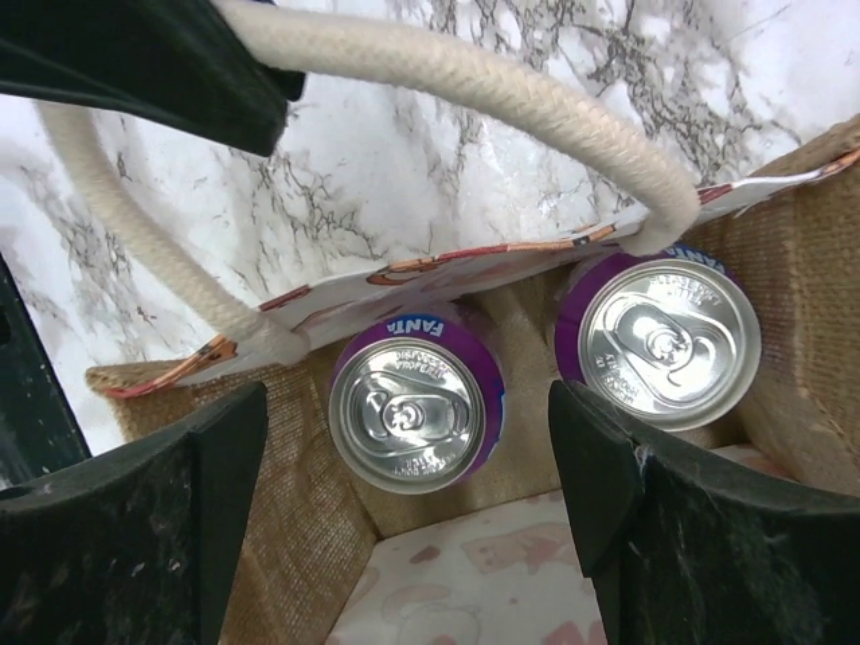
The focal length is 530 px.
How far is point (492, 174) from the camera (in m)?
0.278
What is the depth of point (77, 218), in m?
0.320
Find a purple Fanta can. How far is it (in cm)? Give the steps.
Position in the image: (659, 332)
Edges: (569, 282), (753, 377)
Span in pixels = sqrt((753 - 569)**2 + (377 - 282)**2) = 207 px
Actual span ~ 6.3 cm
Depth = focal length * actual span / span in pixels = 530 * 6.3 / 207 = 16.1 cm
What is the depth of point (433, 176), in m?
0.284
